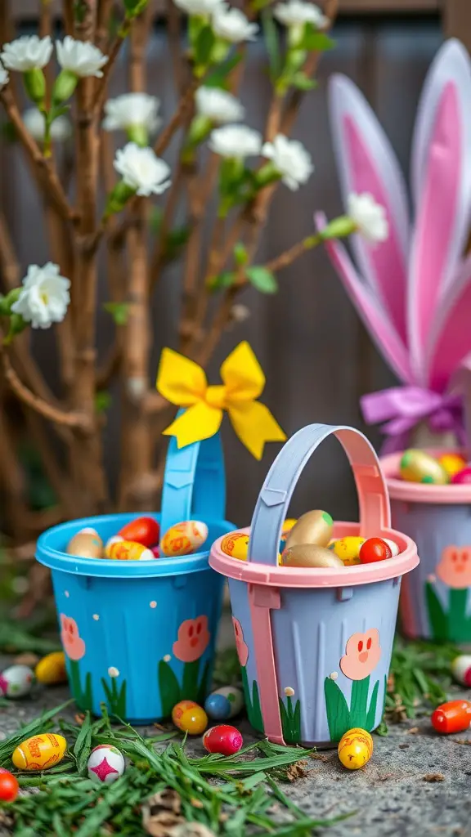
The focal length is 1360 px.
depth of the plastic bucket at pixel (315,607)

Maybe 82.6cm.

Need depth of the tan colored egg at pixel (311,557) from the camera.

Its depth is about 83.1cm.

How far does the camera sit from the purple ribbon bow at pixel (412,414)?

Around 108.2cm.

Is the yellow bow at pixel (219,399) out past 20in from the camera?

Yes.

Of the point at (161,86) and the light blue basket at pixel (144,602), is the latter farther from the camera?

No.

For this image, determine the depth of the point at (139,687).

Approximately 89.1cm.

